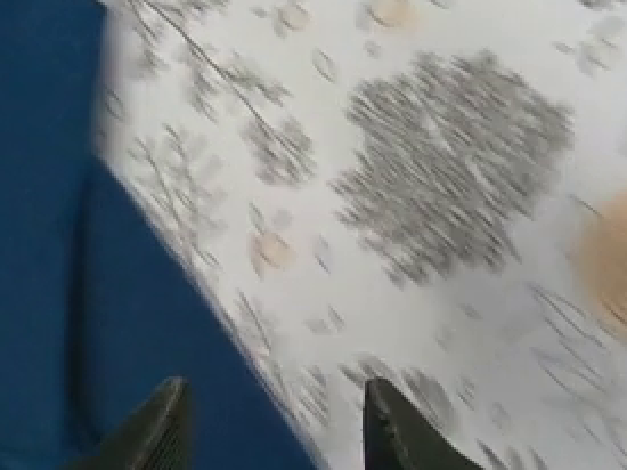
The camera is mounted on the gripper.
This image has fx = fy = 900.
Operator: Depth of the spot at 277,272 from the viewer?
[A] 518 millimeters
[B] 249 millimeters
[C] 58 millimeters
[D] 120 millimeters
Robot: B
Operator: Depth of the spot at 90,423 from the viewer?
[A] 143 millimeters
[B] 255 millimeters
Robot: B
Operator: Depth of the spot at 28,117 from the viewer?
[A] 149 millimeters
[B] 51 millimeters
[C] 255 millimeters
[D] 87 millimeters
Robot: C
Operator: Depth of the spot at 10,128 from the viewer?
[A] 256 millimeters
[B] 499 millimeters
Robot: A
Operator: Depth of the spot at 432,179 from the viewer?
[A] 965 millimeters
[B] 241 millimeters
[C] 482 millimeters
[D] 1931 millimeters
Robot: B
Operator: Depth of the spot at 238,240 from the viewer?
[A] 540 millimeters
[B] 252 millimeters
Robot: B
